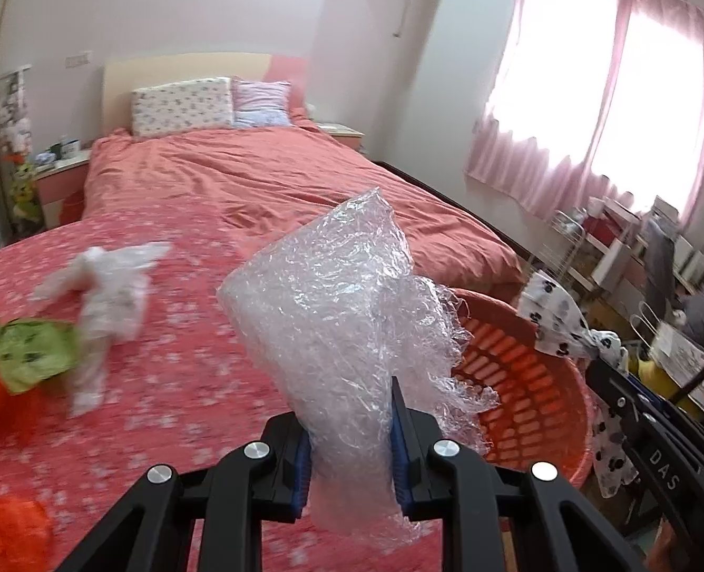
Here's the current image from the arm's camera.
From the lens, the spot at (531, 224) is about 2.16 m away.
The depth of the spot at (197, 111) is 1.66 m.
From the spot at (154, 292) to the spot at (274, 119) it is 2.10 m.
From the viewpoint of this photo, the spot at (613, 293) is 1.37 m away.
The camera is separated from the spot at (602, 235) by 1.43 m.
